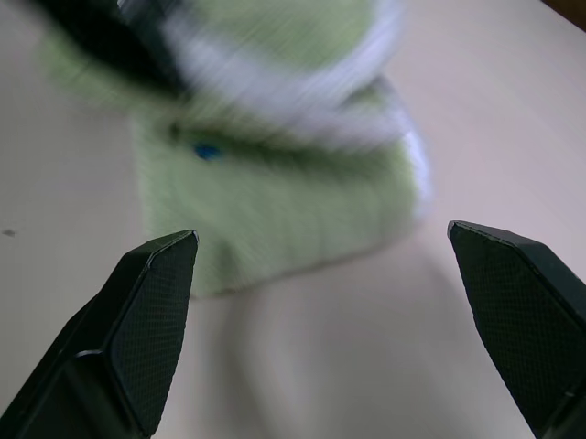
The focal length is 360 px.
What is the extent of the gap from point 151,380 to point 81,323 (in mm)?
18

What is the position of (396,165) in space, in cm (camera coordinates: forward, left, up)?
(17.2, -5.1, 2.6)

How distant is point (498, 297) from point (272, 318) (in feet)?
0.247

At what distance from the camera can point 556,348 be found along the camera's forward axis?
63 mm

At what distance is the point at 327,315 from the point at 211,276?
0.045 metres

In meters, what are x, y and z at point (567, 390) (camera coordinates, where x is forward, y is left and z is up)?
(0.061, -0.047, -0.029)

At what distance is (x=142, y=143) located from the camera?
0.510 feet

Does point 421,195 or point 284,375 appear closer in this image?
point 284,375

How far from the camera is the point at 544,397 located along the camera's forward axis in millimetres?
66

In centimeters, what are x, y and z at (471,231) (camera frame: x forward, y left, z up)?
(9.2, -4.7, -0.3)

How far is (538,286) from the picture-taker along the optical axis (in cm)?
6.7

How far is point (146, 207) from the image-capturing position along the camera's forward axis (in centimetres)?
14.0

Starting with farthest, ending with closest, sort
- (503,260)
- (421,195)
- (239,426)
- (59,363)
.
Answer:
1. (421,195)
2. (239,426)
3. (503,260)
4. (59,363)

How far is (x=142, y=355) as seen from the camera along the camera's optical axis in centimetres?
6.6

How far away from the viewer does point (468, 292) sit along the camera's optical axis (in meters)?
0.095

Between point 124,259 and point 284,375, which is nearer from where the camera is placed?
point 124,259

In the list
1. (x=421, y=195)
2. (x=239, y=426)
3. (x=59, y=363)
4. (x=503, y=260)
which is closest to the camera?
(x=59, y=363)

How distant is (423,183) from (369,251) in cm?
5.1

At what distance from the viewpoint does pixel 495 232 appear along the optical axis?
0.086 metres

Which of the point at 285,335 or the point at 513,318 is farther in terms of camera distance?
the point at 285,335

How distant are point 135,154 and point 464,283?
13.3cm

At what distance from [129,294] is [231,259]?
0.072 meters

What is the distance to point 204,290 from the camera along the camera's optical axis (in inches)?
5.12
